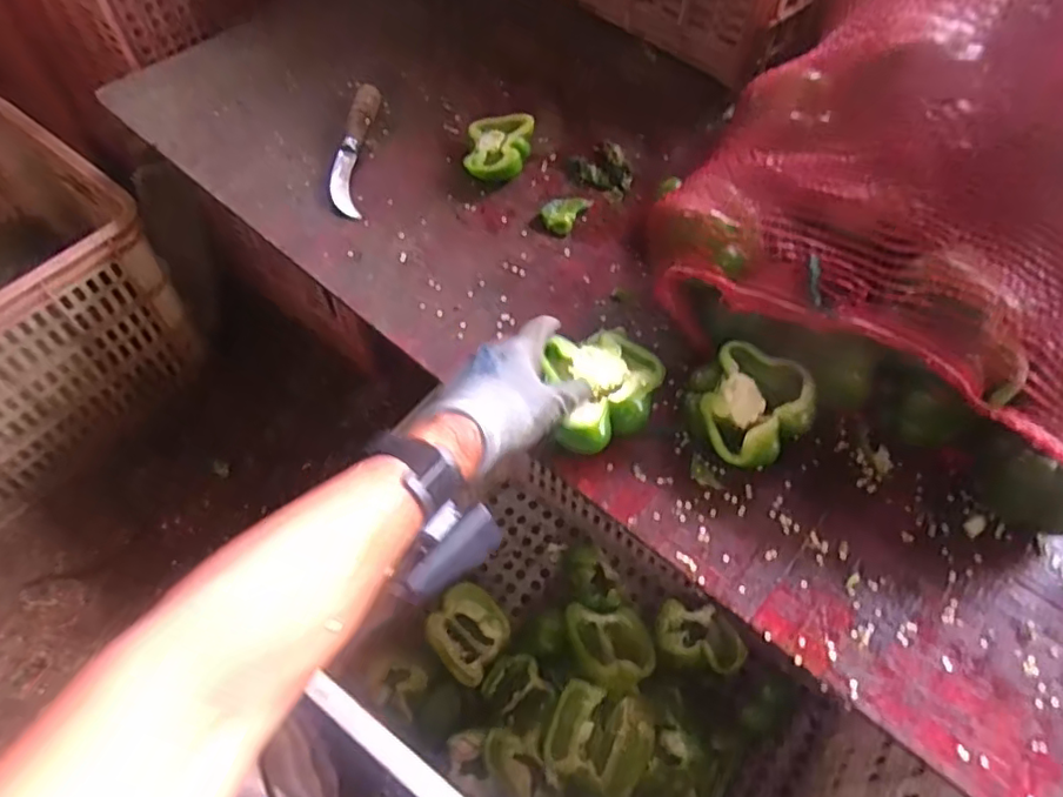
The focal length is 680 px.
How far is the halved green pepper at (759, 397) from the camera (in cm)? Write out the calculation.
Edges: (715, 455), (804, 368)
Physical size across the line of sight ≈ 9.7 cm
Size in the image = √((804 − 715)² + (455 − 368)²) = 124 px
Depth = focal length × physical size / size in the image = 680 × 9.7 / 124 = 53.2 cm
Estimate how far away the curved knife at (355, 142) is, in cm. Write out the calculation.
Edges: (367, 83), (343, 216)
Physical size across the line of sight ≈ 14.5 cm
Size in the image = √((367 − 343)² + (216 − 83)²) = 135 px
Depth = focal length × physical size / size in the image = 680 × 14.5 / 135 = 73.0 cm
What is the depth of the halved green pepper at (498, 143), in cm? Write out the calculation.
Edges: (465, 155), (529, 155)
Physical size across the line of sight ≈ 6.7 cm
Size in the image = 529 − 465 = 64 px
Depth = focal length × physical size / size in the image = 680 × 6.7 / 64 = 71.2 cm
